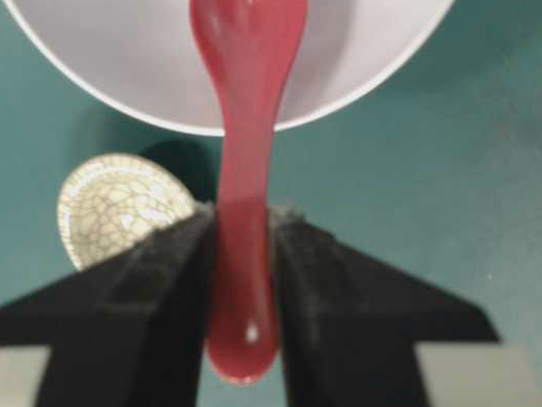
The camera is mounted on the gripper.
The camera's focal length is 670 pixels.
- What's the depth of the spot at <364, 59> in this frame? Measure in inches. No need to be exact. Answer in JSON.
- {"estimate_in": 8}
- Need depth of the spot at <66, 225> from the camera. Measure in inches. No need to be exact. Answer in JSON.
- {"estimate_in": 11}
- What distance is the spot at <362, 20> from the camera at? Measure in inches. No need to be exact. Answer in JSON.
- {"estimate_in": 9}
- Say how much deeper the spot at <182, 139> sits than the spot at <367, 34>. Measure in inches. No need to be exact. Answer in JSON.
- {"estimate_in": 3}
